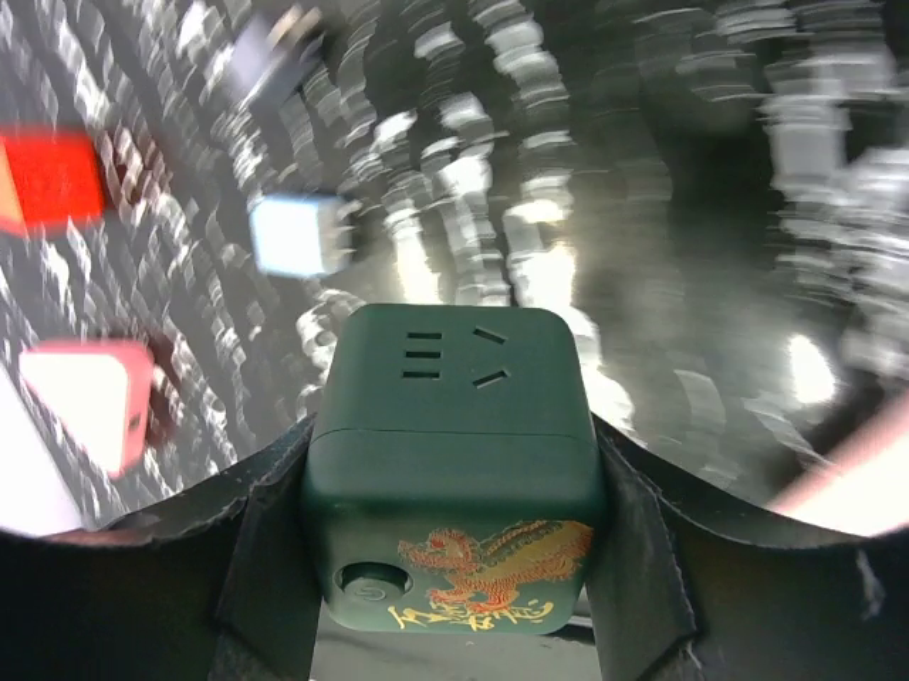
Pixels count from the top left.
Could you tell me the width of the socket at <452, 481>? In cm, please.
5.3 cm
